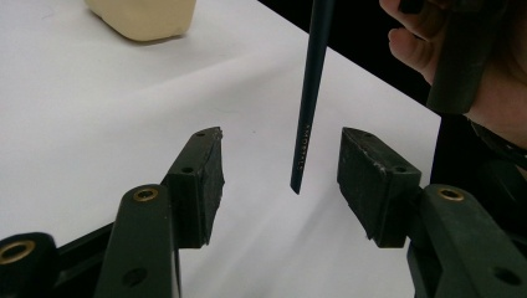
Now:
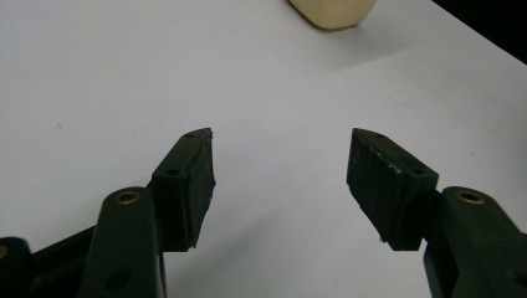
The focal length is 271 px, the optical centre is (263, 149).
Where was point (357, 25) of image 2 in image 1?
[181, 35]
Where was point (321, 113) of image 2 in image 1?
[115, 138]
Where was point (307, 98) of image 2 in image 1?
[98, 123]
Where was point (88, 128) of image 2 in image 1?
out of view
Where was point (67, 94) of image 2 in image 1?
out of view
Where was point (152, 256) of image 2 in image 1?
on the gripper
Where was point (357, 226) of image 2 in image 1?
hidden
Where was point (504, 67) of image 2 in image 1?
[336, 66]
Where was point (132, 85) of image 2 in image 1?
out of view
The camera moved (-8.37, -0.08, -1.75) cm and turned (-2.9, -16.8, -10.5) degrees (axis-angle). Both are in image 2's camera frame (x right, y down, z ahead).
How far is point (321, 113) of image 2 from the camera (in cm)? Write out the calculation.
Match in image 1: (115, 138)
Lens distortion: small
Without the rotation = (115, 138) rotated by (2.9, 16.8, 10.5) degrees = (210, 109)
Disparity in x = 210 - 321 = -111 px
Pixels from centre = 210 - 263 = -53 px
Depth = (focal length * move right - pixels from centre * move ahead) / disparity = (271 * (-8.37) - (-53) * (-1.75)) / (-111) = (-2268.27 - 92.75) / (-111) = -2361.02 / (-111) = 21.3 cm
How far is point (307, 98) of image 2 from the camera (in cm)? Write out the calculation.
Match in image 1: (98, 123)
Lens distortion: small
Without the rotation = (98, 123) rotated by (2.9, 16.8, 10.5) degrees = (199, 93)
Disparity in x = 199 - 307 = -108 px
Pixels from centre = 199 - 263 = -64 px
Depth = (focal length * move right - pixels from centre * move ahead) / disparity = (271 * (-8.37) - (-64) * (-1.75)) / (-108) = (-2268.27 - 112) / (-108) = -2380.27 / (-108) = 22.0 cm
